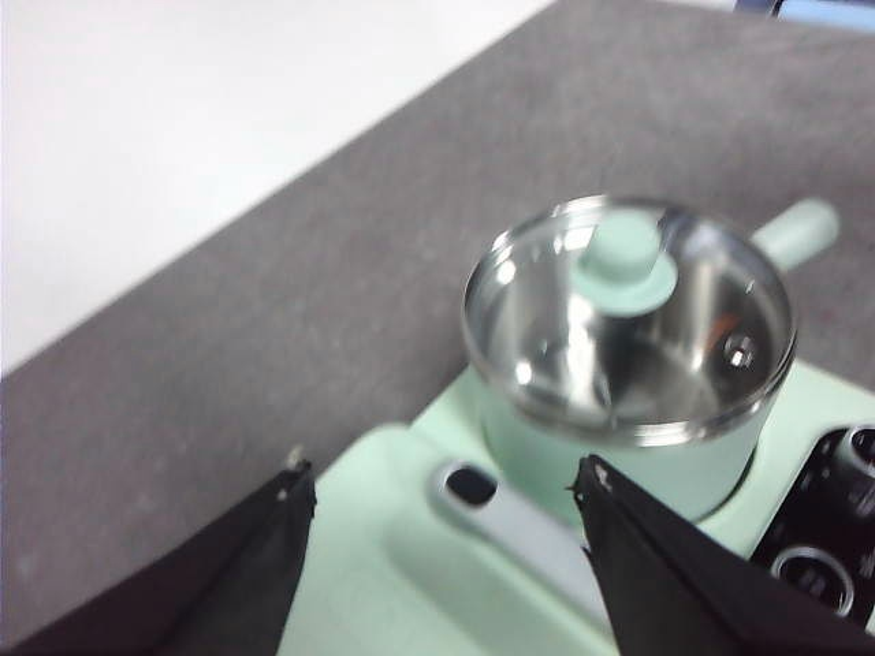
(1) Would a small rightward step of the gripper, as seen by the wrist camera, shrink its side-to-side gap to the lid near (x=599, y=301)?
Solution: yes
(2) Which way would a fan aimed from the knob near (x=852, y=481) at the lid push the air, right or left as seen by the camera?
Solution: left
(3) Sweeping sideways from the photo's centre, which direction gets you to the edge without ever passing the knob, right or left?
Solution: left
